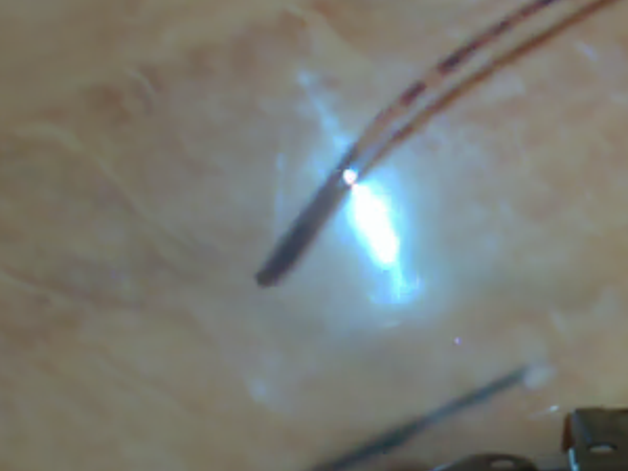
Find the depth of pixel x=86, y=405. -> 221mm.
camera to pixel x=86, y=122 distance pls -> 228mm.
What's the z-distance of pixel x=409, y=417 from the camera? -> 215mm.
